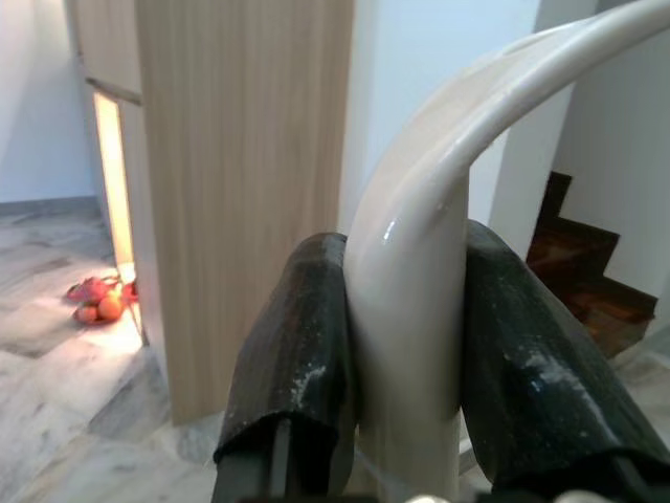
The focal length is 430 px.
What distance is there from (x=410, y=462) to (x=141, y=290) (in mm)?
1251

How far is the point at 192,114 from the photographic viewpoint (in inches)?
31.33

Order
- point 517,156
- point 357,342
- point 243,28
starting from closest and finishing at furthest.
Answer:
point 357,342 → point 517,156 → point 243,28

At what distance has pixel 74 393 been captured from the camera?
1096 mm

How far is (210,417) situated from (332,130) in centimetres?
75.2

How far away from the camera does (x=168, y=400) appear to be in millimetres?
1091

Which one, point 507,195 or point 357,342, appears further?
point 507,195

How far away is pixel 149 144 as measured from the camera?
2.561ft

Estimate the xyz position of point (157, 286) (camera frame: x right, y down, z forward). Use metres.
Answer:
(-0.379, 0.088, 0.905)

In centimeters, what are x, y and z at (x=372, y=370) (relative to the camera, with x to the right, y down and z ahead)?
(0.6, 2.0, 6.9)

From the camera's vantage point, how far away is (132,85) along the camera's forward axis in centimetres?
82.5

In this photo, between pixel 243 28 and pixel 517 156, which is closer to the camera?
pixel 517 156

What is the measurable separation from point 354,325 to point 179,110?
0.817 meters

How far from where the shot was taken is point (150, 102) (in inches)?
29.88

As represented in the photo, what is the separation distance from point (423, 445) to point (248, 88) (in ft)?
2.775

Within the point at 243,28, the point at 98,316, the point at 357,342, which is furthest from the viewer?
the point at 98,316

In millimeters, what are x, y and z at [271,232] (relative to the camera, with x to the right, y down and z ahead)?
(-142, -30, 957)

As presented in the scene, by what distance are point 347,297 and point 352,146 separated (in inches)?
35.28

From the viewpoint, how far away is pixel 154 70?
0.744m

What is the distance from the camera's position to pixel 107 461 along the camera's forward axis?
35.84 inches

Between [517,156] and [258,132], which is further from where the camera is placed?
[258,132]

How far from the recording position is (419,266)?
0.062m

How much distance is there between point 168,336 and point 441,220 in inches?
37.88
